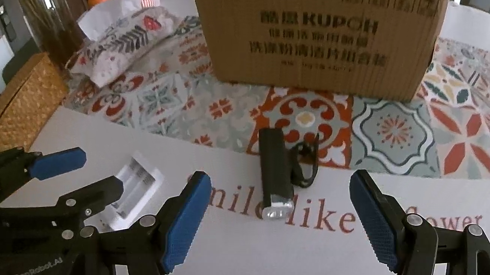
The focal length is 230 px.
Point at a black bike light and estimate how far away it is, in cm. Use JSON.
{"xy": [279, 205], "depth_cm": 14.4}
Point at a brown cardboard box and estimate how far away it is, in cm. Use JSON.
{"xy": [337, 15], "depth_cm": 17.4}
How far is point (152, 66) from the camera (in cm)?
31.8
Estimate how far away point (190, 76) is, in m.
0.288
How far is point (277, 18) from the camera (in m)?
0.191
